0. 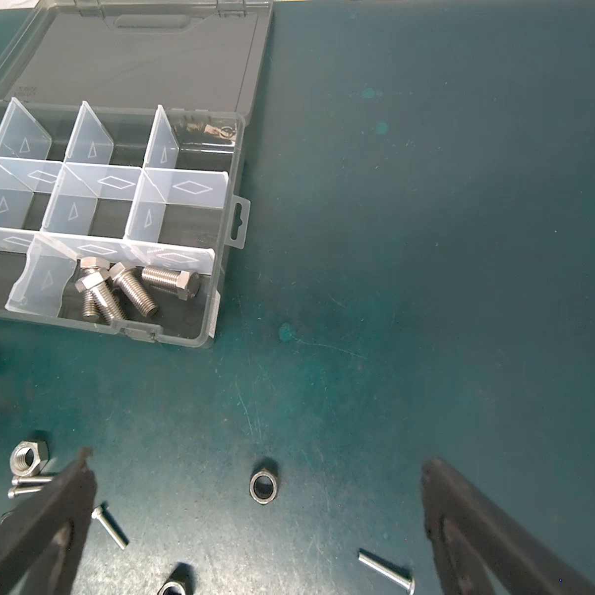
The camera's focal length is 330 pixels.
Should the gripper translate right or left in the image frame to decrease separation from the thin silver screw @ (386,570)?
right
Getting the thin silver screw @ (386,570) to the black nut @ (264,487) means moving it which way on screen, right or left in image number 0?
left
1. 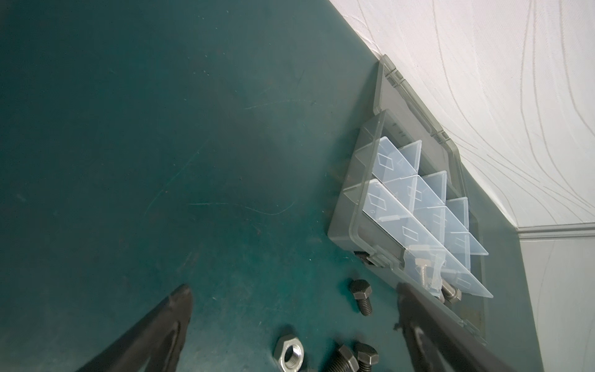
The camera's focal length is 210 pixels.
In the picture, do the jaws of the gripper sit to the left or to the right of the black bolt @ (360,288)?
left
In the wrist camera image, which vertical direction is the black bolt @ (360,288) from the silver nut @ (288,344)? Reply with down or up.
up
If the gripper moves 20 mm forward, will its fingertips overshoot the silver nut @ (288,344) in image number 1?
nope
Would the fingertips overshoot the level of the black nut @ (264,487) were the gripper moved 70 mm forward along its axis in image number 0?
nope
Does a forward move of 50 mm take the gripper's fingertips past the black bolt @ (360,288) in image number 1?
nope
